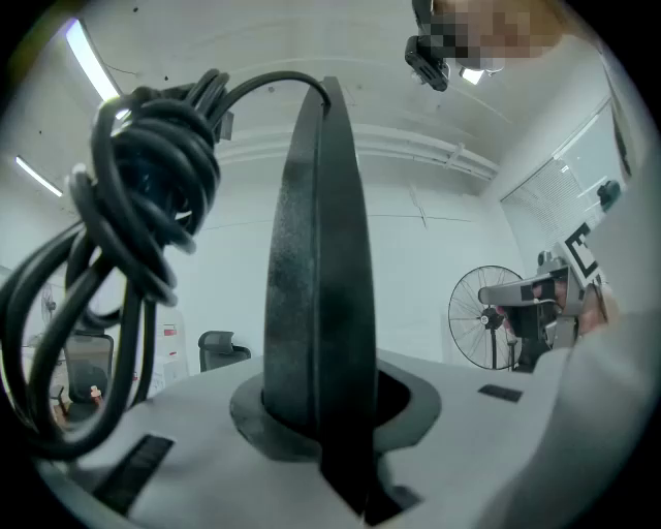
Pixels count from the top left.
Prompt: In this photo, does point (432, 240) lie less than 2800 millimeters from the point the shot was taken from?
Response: yep

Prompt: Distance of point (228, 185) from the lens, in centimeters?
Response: 150.5 centimeters

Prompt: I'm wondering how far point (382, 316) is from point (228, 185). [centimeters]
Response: 211.5 centimeters

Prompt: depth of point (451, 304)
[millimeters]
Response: 1157 millimeters

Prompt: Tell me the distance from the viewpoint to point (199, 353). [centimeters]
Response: 93.7 centimeters

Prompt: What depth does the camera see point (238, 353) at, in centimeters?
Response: 94.7 centimeters

